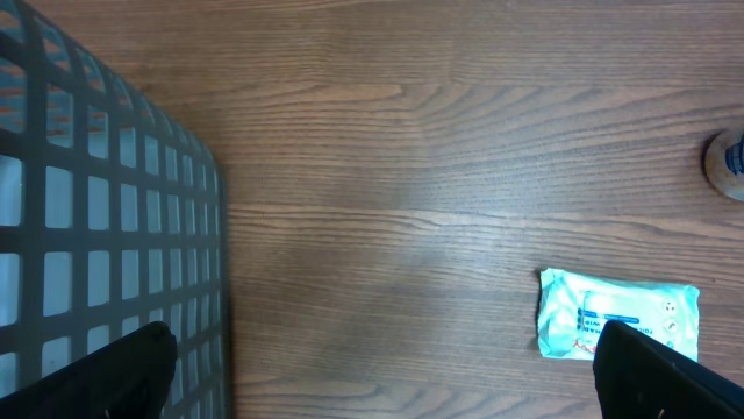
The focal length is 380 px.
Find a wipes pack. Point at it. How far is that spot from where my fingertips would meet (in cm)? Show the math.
Where the fingertips would meet: pixel (370, 344), depth ≈ 9.5 cm
Wipes pack: pixel (585, 300), depth ≈ 31.4 cm
Forward = object depth - fingertip depth = 31.4 - 9.5 = 21.9 cm
Right of the fingertips ≈ 17.8 cm
Down from the fingertips ≈ 4.2 cm
Total distance = √(forward² + right² + down²) = √(21.9² + 17.8² + 4.2²) = 28.5 cm
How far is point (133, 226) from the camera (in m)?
0.210
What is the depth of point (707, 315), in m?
0.325
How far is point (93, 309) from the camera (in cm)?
17.6
